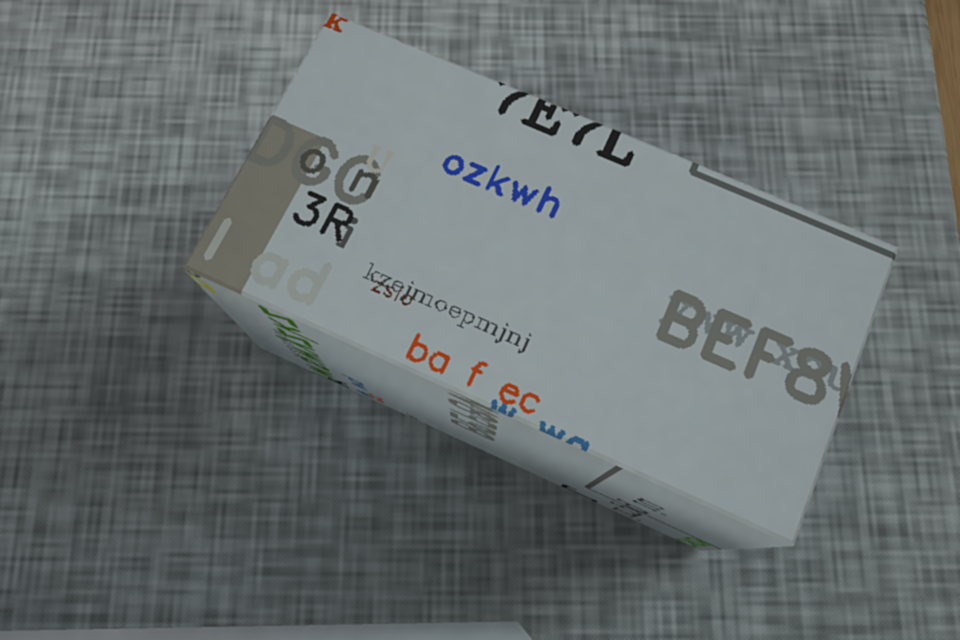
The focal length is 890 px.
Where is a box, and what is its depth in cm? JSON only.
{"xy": [546, 289], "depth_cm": 18.9}
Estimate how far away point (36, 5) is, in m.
0.290
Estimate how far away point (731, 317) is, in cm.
18.7
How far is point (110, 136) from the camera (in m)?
0.278
